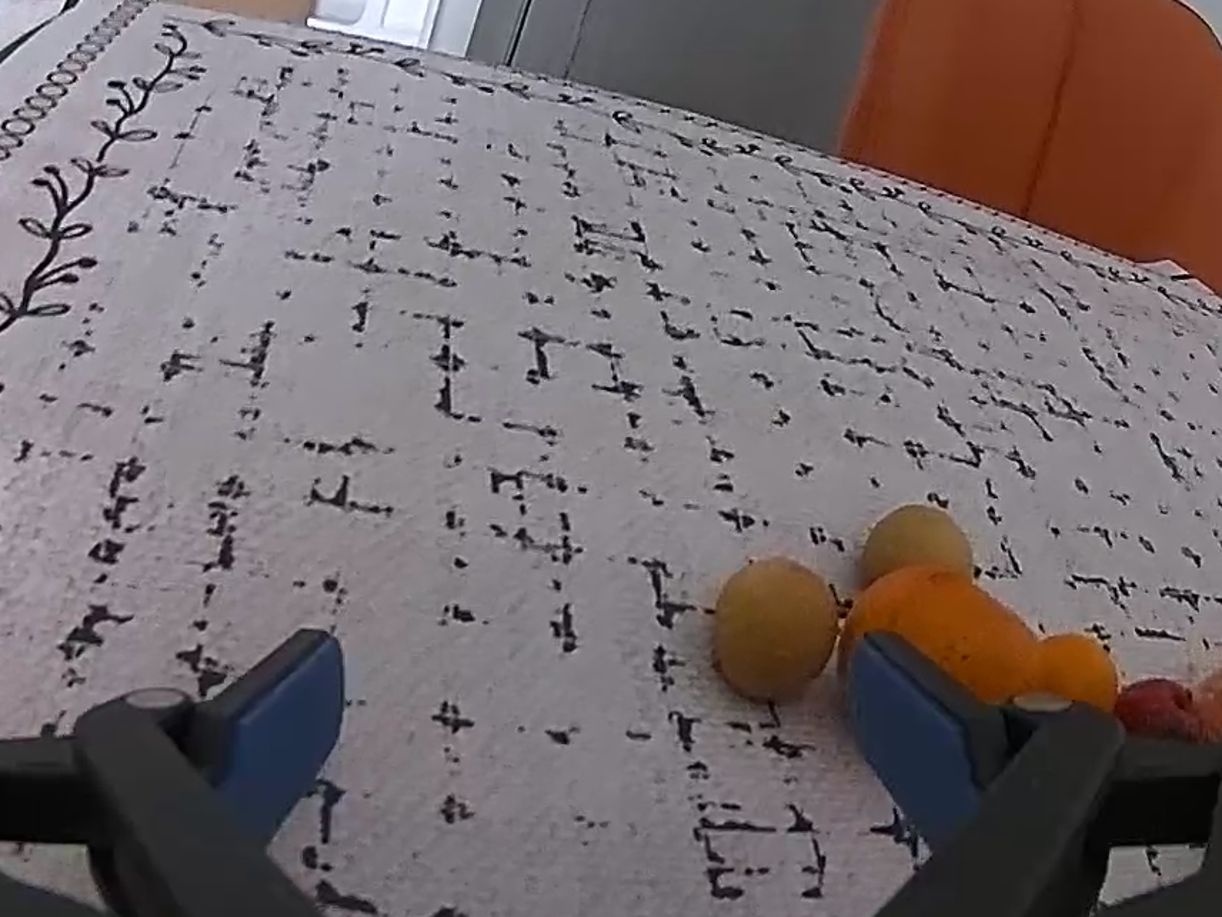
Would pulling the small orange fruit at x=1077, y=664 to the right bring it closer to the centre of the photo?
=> no
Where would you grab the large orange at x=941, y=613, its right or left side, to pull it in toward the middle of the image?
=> left
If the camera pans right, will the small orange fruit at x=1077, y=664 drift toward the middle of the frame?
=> yes
